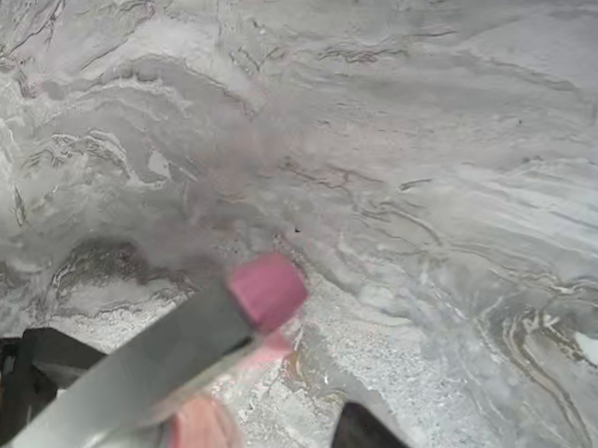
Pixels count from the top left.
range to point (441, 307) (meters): 0.443
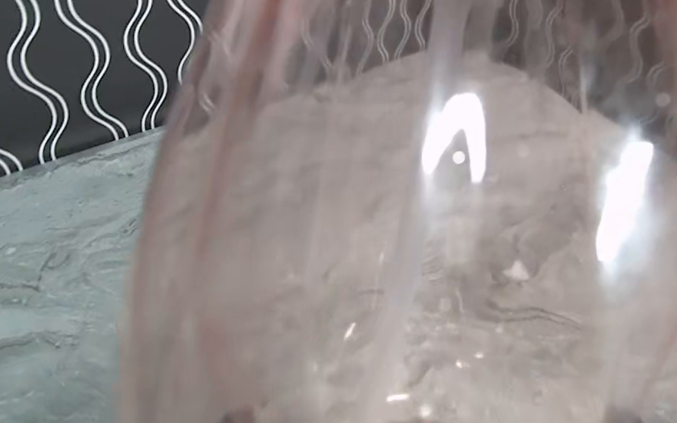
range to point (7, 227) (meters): 0.396
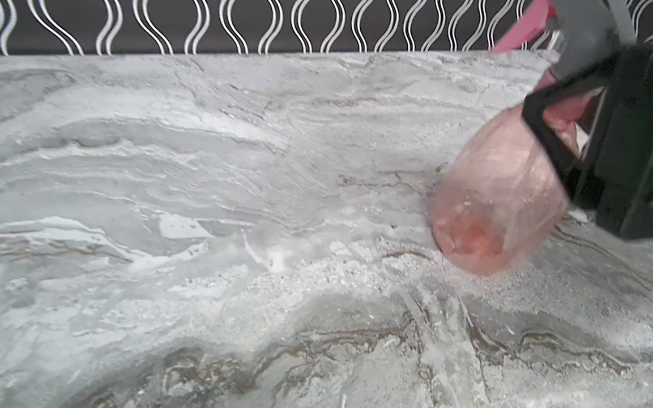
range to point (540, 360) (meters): 0.234
